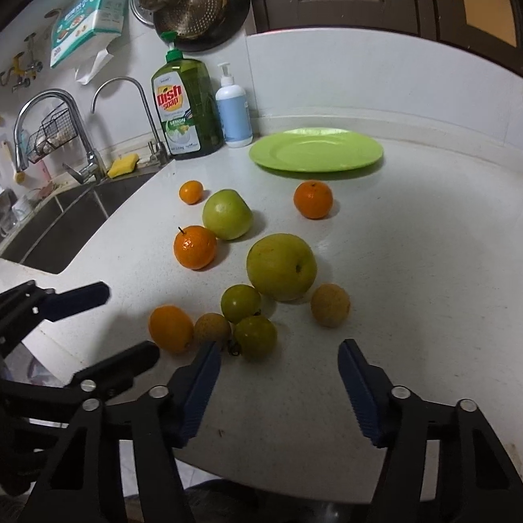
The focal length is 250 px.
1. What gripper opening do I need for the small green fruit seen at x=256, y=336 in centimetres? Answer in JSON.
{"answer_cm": 2.6}
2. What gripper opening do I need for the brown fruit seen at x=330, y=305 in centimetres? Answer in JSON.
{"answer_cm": 2.8}
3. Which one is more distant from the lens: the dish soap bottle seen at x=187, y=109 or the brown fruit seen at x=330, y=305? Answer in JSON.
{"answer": "dish soap bottle"}
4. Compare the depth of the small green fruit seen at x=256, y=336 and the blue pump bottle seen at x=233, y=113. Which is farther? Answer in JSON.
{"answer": "blue pump bottle"}
